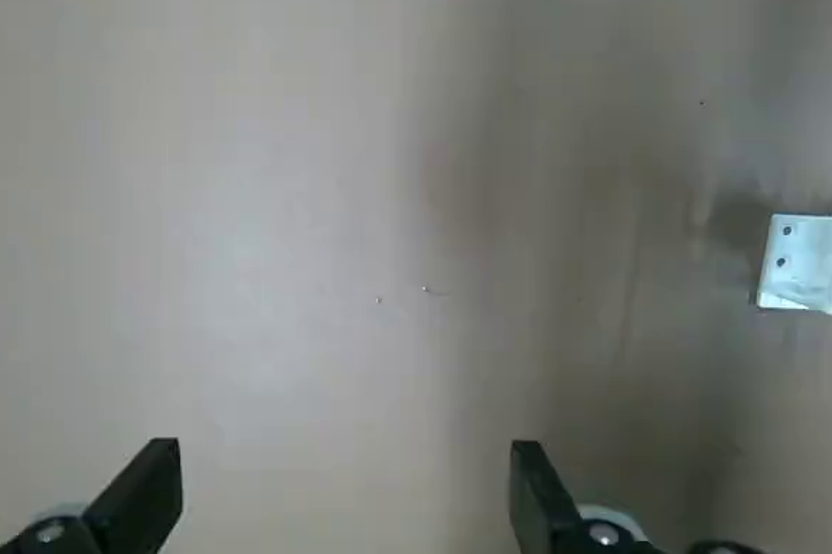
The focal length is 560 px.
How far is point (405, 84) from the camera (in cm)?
54.8
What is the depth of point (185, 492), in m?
0.644
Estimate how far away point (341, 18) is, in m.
0.534
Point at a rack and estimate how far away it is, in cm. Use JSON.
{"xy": [800, 263], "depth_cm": 57.3}
